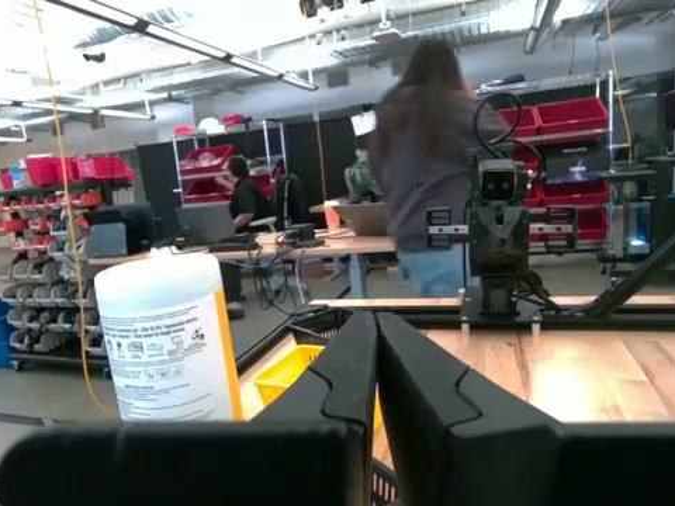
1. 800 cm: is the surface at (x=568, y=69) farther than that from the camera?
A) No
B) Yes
A
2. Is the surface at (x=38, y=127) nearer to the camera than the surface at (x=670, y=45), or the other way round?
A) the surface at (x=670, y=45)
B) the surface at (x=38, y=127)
A
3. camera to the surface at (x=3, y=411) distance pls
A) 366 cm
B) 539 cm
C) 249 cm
C
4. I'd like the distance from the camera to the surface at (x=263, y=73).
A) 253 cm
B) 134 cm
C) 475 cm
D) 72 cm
C
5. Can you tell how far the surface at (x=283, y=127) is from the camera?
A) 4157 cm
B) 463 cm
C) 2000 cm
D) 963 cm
B
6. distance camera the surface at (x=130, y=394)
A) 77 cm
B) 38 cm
B
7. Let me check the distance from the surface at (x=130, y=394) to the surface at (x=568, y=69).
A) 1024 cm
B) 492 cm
B
